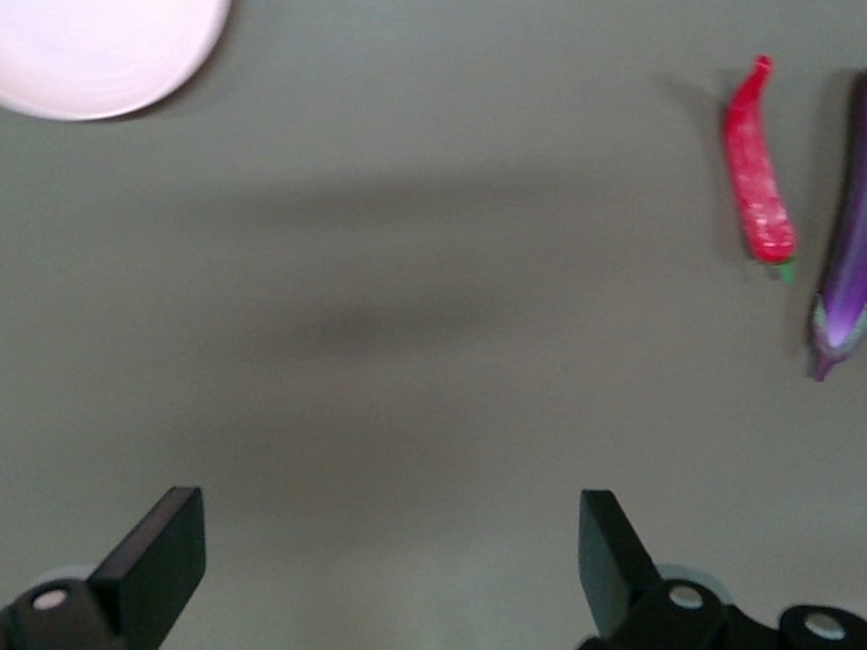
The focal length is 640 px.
Is the red chili pepper at (769, 232) to the left of the parallel jaws? -> no
what vertical direction in the picture gets the gripper away from the red chili pepper at (769, 232), down or up? -> down
